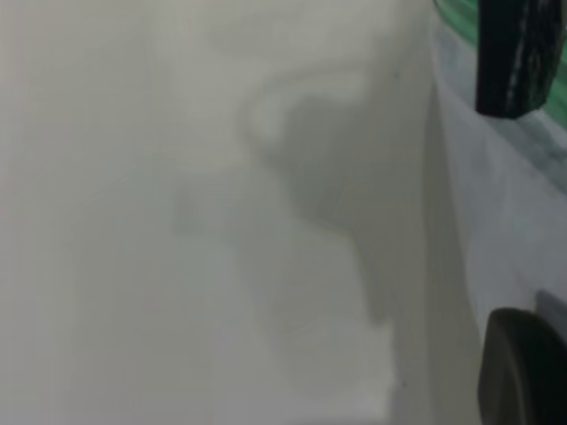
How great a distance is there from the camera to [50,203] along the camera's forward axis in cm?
32.8

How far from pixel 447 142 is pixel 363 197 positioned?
0.047 metres

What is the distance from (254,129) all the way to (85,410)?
150mm

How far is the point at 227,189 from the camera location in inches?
12.58

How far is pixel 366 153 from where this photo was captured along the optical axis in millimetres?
318

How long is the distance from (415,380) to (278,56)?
0.567 ft

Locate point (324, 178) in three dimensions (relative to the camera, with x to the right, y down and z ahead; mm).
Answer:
(19, -16, 316)

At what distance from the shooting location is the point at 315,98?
0.331 meters

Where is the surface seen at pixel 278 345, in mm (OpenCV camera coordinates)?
(-2, 58, 290)

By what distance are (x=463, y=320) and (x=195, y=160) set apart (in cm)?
14.6

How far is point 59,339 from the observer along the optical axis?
0.304 metres

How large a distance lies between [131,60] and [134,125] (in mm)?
39

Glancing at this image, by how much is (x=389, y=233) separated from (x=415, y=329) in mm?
45

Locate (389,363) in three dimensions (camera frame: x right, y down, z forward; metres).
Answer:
(0.045, 0.064, 0.282)

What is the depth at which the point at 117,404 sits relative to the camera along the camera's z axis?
11.45 inches

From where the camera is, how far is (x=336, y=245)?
0.303 m

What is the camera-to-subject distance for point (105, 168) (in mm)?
331

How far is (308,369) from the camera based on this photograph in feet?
0.935
